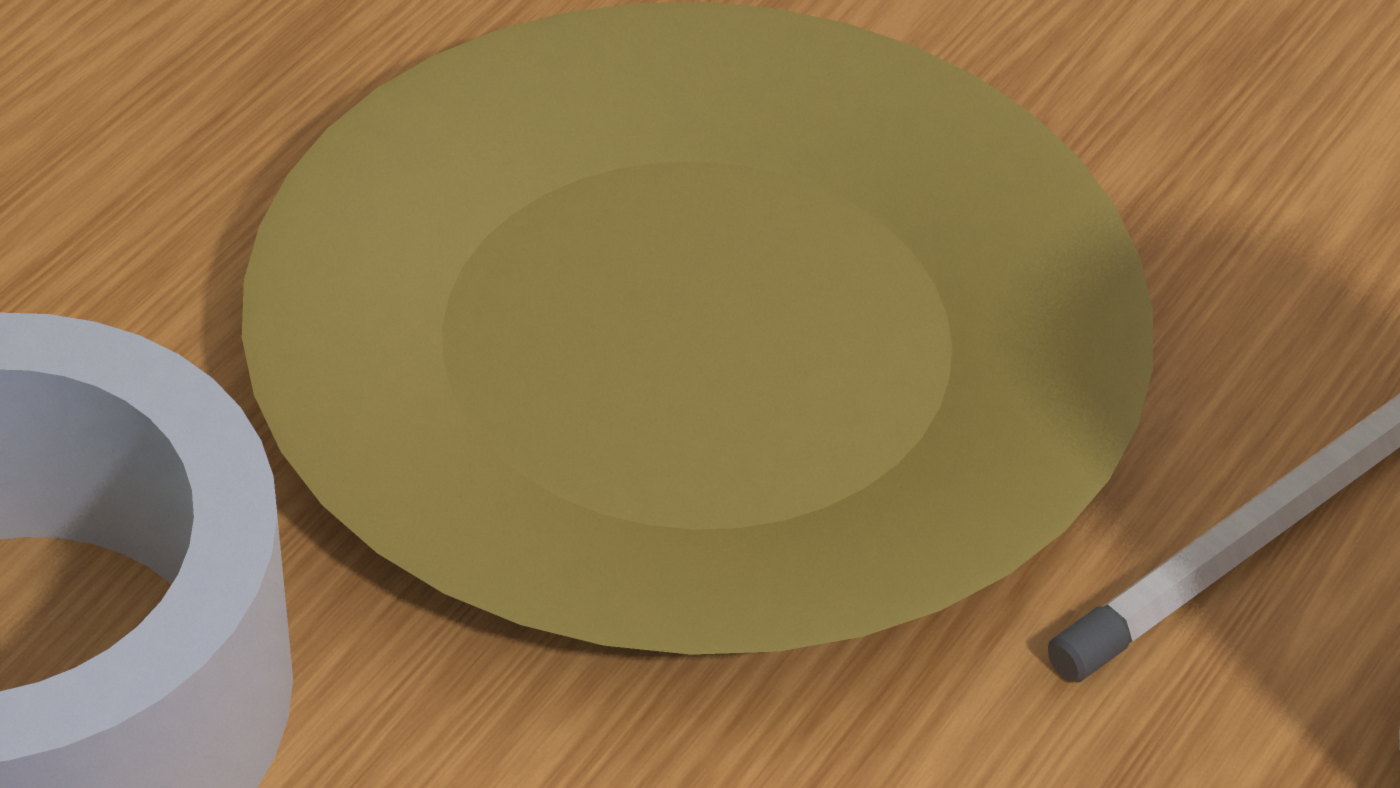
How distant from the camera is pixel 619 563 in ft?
1.992

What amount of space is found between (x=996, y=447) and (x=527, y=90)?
0.141 meters

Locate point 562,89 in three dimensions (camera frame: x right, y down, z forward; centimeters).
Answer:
(-3.0, -6.7, 69.8)

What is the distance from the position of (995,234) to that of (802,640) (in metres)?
0.124

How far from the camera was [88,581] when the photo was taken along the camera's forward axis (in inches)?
24.15

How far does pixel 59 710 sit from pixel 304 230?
6.22 inches

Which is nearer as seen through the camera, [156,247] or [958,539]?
[958,539]

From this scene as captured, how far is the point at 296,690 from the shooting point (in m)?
0.597

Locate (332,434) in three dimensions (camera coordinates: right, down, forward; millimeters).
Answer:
(-73, 8, 623)

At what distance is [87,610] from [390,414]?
7.1cm

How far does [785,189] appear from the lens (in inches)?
27.16

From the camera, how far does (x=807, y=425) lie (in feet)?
2.108

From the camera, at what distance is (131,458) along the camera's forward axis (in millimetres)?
593

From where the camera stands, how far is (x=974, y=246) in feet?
2.209

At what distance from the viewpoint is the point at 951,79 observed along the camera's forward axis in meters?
0.699

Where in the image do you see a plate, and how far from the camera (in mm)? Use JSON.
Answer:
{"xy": [697, 328], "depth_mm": 660}

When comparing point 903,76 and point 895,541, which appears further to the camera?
point 903,76

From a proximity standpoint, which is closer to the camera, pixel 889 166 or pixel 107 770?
pixel 107 770
